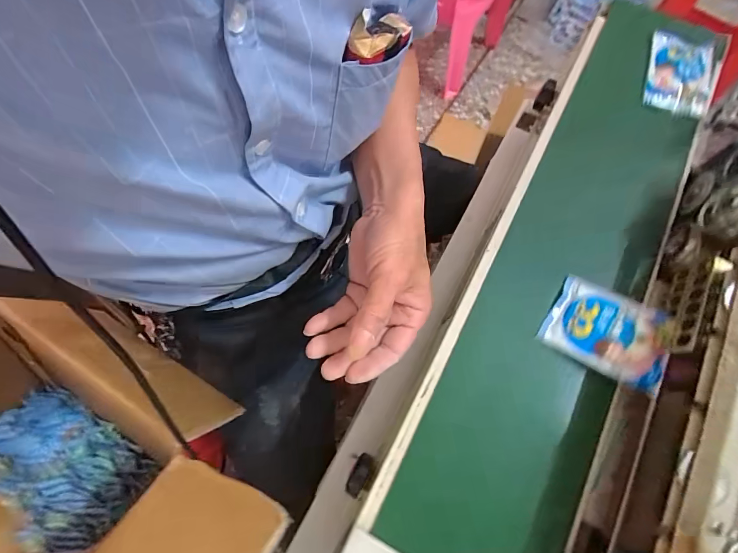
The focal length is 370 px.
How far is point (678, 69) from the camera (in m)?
0.41
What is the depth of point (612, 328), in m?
0.32
